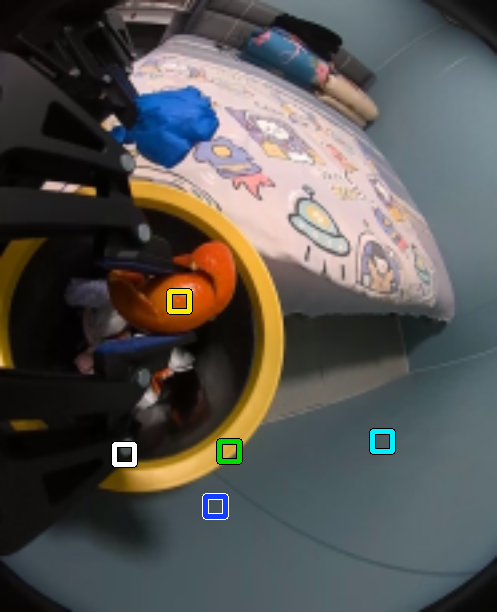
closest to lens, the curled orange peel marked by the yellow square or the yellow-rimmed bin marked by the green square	curled orange peel
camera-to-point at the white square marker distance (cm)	6.1
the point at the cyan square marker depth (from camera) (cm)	34.4
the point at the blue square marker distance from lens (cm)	21.3
